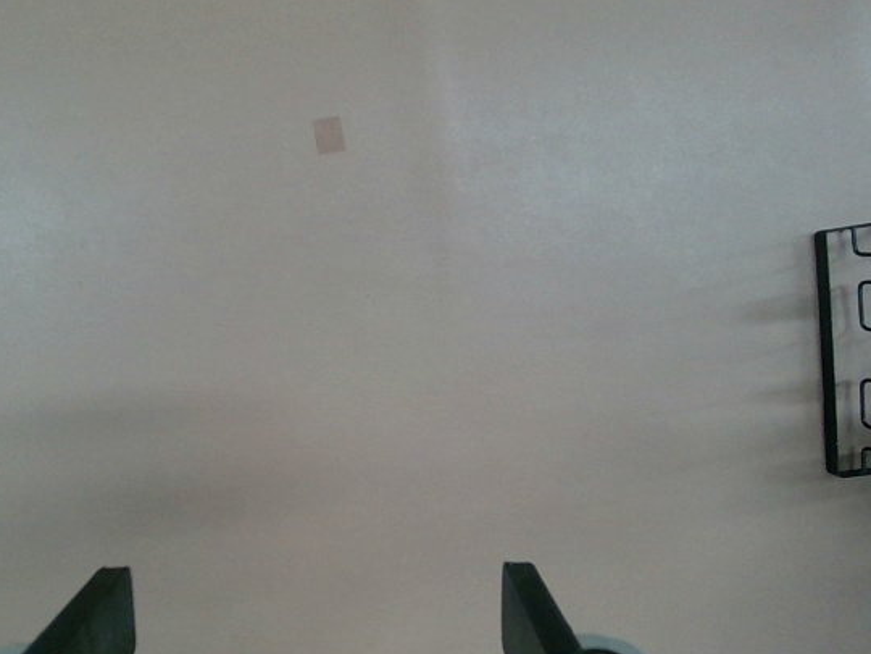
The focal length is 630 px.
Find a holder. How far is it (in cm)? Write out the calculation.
Pixel: (826, 351)
Edge pixels: (841, 228), (841, 477)
Span in the image = 477 - 228 = 249 px
True span ≈ 22.8 cm
Depth = focal length * true span / span in the image = 630 * 22.8 / 249 = 57.7 cm
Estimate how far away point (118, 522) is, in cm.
57.0
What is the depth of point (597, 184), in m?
0.55
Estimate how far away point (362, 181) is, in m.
0.54
